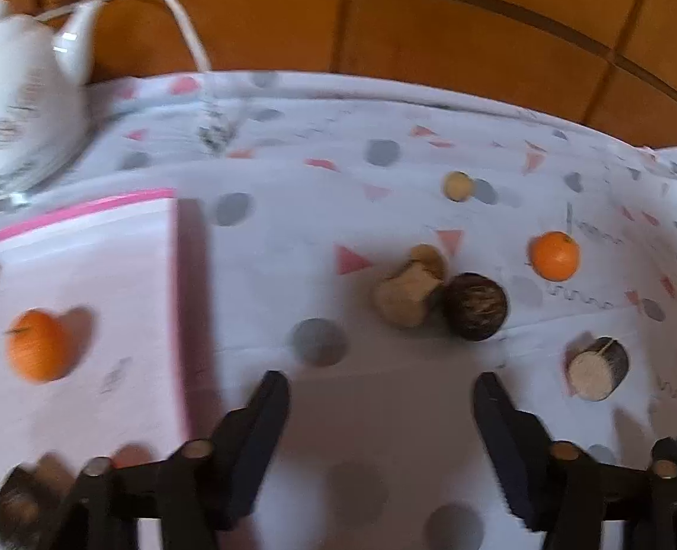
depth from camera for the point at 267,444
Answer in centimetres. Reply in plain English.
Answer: 9.3 cm from the camera.
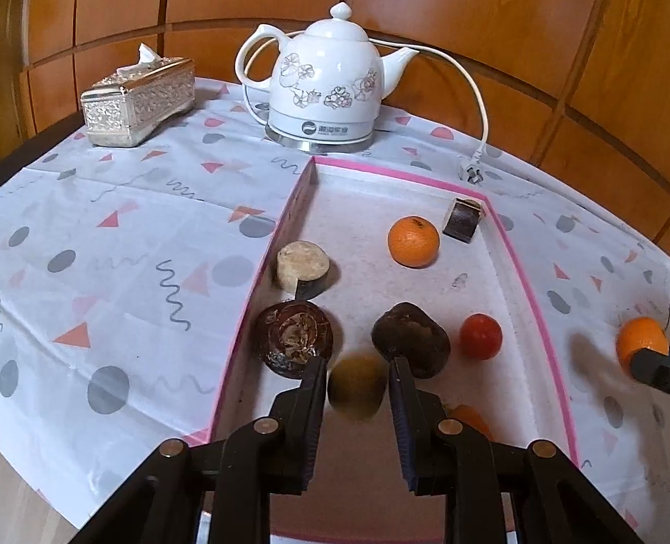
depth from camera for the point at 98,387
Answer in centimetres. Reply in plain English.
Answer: 13.6 cm from the camera.
